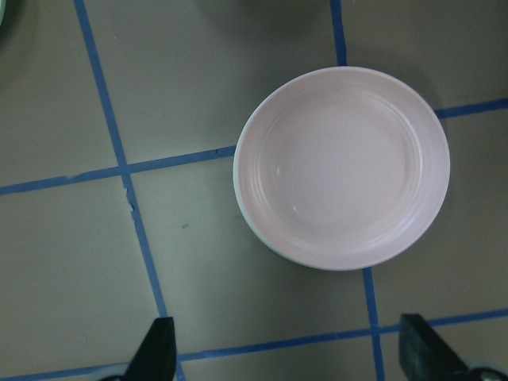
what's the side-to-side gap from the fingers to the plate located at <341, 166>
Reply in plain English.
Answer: The sideways correction needed to align the end effector with the plate located at <341, 166> is 7.5cm to the right.
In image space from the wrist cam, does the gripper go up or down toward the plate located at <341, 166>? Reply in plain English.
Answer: In the wrist camera frame, the gripper points at the plate located at <341, 166> by going up.
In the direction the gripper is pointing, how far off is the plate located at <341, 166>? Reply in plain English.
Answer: The forward offset of the plate located at <341, 166> from the gripper's fingertips along the gripper's pointing direction is 23.0cm.
